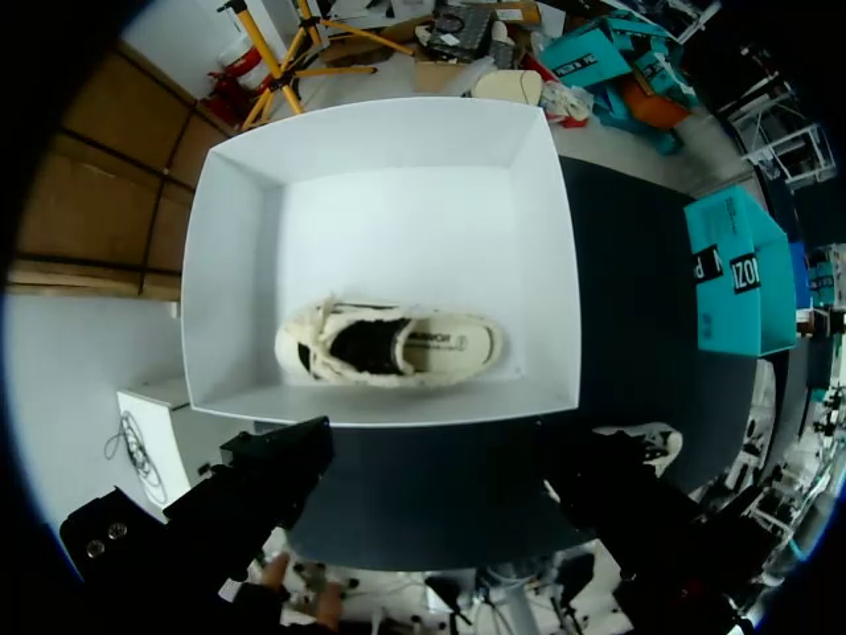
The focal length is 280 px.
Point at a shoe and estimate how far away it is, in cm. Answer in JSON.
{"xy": [341, 343], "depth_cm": 28.2}
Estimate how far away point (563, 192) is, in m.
0.204
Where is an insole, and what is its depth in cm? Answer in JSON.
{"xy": [444, 344], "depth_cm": 31.3}
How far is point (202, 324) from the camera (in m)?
0.231
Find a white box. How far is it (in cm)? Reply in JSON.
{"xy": [427, 201], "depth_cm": 33.9}
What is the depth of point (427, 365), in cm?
31.2
